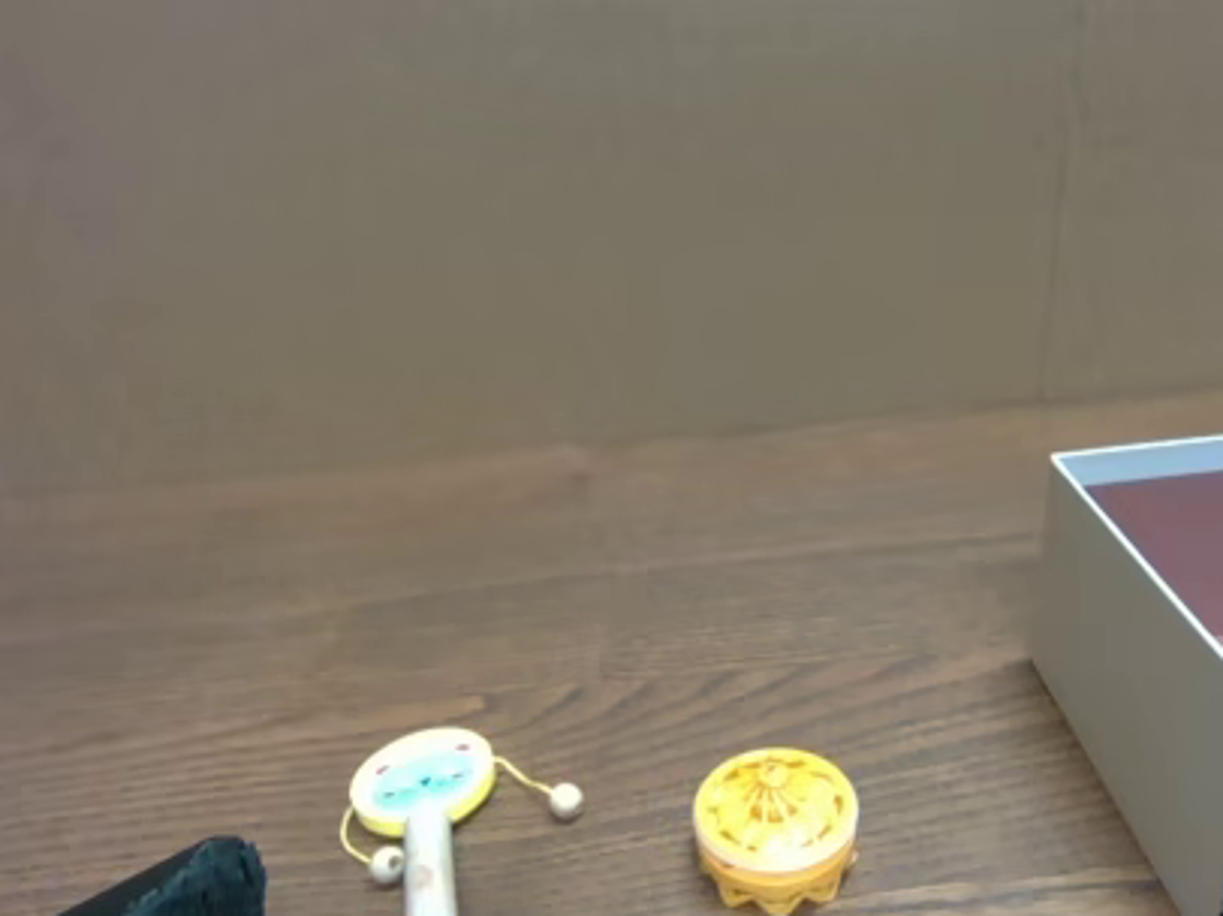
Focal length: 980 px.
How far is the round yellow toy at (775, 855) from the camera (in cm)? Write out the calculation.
Real span ≈ 5.3 cm
Edge pixels: (775, 748), (775, 914)
Span in the image = 914 - 748 = 166 px
Distance from the camera = focal length * real span / span in the image = 980 * 5.3 / 166 = 31.3 cm
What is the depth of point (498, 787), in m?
0.353
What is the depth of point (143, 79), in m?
0.500
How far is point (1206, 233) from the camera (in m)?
0.584
